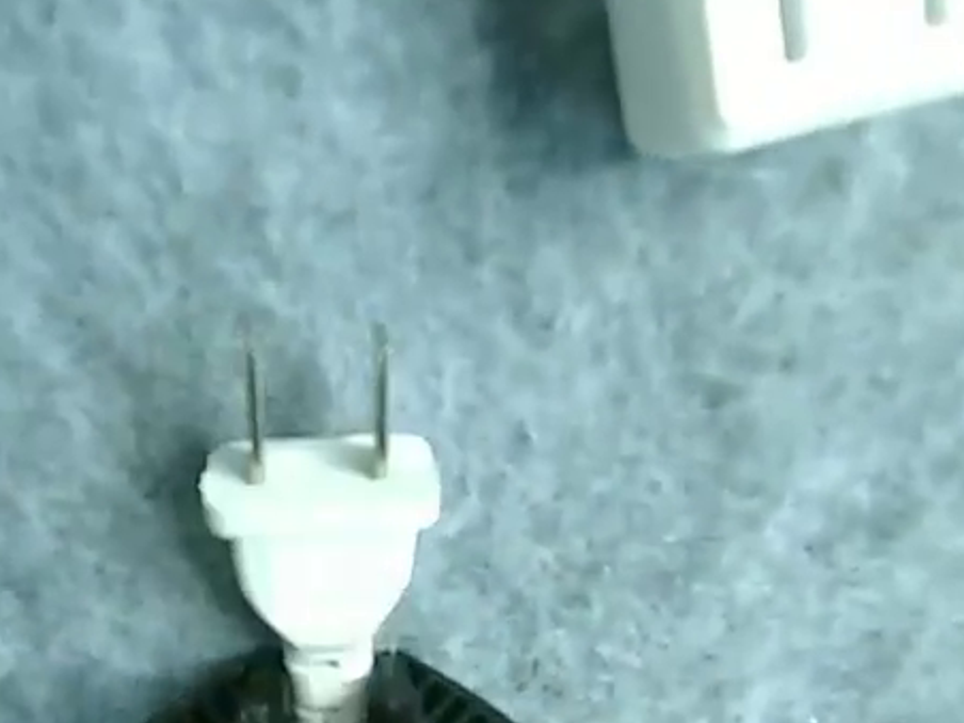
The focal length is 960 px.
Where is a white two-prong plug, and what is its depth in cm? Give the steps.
Pixel: (323, 519)
Opposite edges: (237, 575), (439, 490)
Apparent size = √((439 - 237)² + (575 - 490)²) = 219 px
True size ≈ 2.3 cm
Depth = focal length × true size / apparent size = 960 × 2.3 / 219 = 10.1 cm
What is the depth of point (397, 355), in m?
0.102
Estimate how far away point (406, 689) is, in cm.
10.7
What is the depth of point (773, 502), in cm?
11.0
